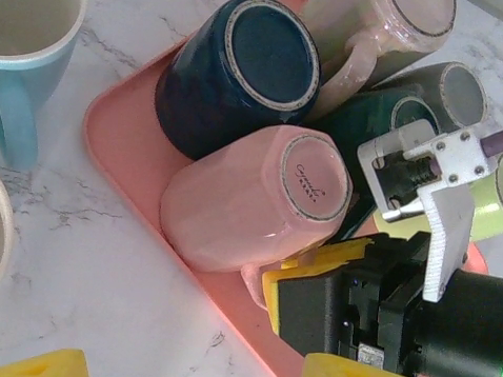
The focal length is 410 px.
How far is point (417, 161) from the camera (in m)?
0.176
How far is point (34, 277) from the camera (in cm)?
25.7
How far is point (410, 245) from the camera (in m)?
0.220
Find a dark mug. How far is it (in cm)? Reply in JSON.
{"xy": [243, 77], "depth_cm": 23.5}
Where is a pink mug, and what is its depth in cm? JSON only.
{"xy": [267, 198], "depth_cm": 20.6}
